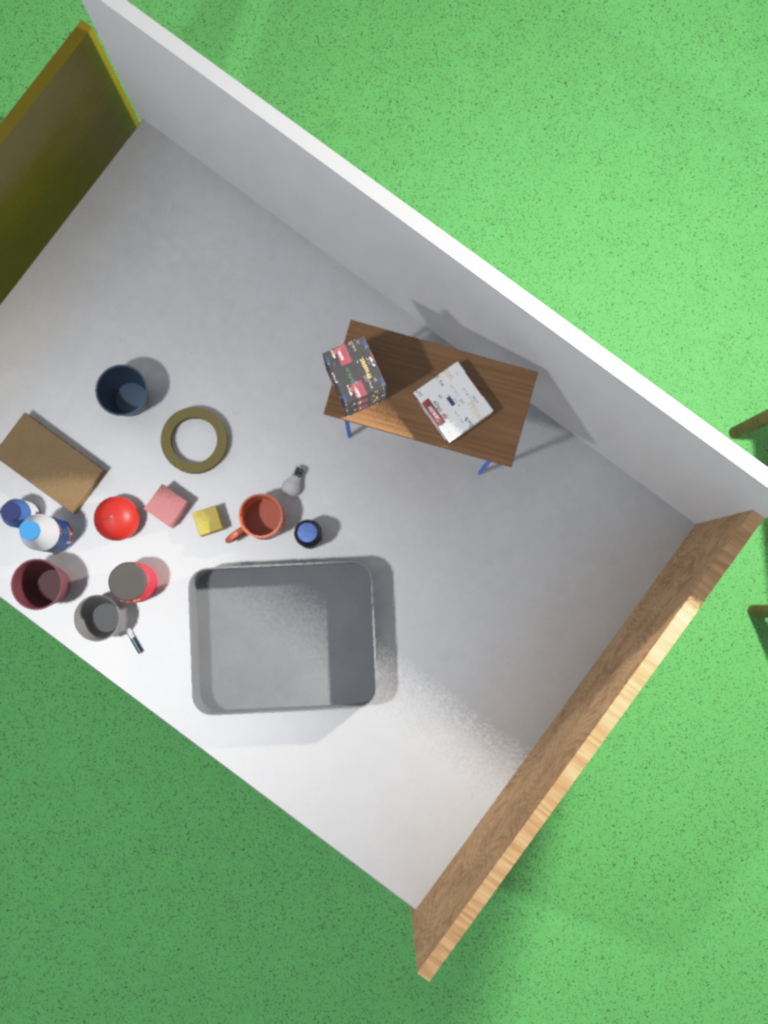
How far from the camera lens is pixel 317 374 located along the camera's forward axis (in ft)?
7.338

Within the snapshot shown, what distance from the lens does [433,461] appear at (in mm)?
2227

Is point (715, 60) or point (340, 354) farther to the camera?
point (715, 60)

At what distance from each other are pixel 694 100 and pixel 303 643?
1.542 metres

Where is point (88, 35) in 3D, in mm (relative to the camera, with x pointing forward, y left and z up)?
(2029, 445, 717)

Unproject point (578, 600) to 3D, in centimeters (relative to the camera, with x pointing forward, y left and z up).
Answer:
(221.3, -31.9, -14.5)

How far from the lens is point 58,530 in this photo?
2.103 meters

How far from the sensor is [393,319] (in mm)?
2243

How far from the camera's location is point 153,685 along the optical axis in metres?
2.201

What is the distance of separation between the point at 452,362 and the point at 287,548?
18.62 inches

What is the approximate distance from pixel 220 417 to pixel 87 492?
0.249 meters

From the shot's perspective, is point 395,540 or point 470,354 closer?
point 470,354

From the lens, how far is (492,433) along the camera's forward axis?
1.923m

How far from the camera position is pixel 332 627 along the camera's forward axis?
7.235 ft

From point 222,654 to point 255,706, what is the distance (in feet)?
0.329

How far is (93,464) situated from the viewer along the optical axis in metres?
2.188

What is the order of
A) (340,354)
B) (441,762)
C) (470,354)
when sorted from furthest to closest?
(441,762) > (470,354) > (340,354)
